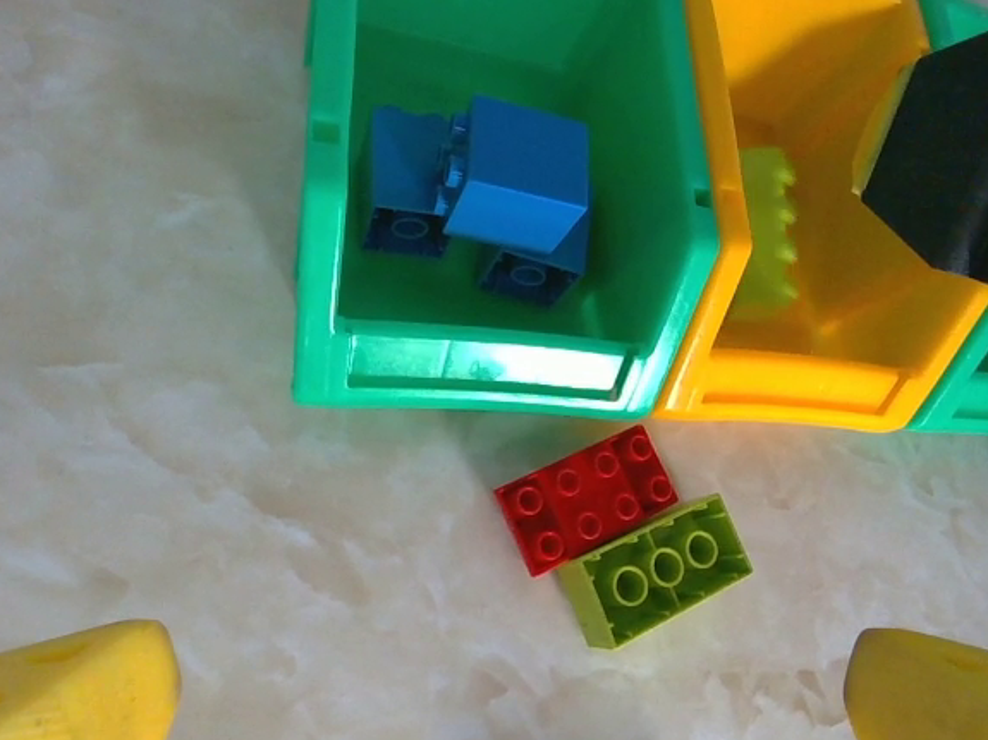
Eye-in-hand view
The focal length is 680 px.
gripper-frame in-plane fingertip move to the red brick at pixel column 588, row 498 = right 2.7 cm / down 5.8 cm
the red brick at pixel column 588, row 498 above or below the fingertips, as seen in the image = above
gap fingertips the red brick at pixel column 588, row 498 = 14.4 cm
